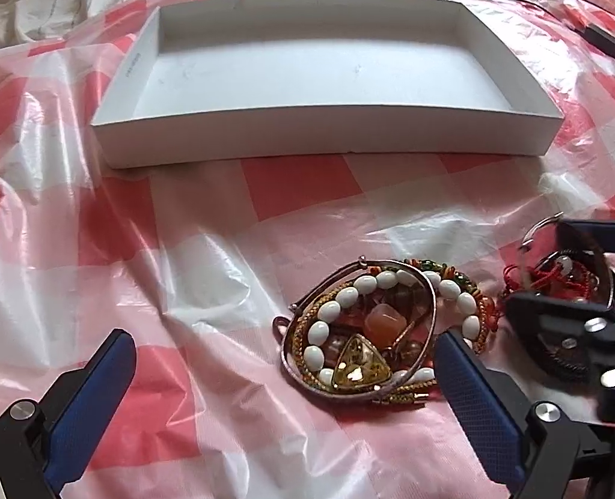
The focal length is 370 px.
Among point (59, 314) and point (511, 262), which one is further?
point (511, 262)

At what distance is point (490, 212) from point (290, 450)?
16.1 cm

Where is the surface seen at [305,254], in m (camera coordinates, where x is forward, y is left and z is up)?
(0.177, 0.001, -0.003)

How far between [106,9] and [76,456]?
49.8 centimetres

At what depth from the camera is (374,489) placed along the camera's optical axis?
0.321 ft

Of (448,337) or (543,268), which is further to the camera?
(543,268)

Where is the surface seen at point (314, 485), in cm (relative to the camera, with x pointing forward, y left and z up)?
(10.0, -0.3, -7.4)

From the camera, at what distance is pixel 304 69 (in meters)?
0.253

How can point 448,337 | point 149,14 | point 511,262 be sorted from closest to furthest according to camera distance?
point 448,337, point 511,262, point 149,14

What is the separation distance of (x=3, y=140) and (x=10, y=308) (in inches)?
5.13

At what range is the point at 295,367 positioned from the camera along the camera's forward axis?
14.0 cm

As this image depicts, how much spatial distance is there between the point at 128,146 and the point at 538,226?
24.1cm

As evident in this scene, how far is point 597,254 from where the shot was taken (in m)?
0.149

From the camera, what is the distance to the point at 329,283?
0.159 meters

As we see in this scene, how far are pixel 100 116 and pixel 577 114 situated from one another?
0.354 m

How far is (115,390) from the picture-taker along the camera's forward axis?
0.095 metres

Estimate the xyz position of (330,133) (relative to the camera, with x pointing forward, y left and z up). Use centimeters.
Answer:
(19.3, -1.3, 6.2)

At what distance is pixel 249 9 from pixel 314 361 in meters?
0.295

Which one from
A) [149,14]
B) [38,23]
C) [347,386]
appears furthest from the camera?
[38,23]

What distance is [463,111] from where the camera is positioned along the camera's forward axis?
18.3 centimetres

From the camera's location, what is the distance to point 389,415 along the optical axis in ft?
0.426

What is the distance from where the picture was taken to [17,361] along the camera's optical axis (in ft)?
0.428

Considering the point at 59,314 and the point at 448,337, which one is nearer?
the point at 448,337
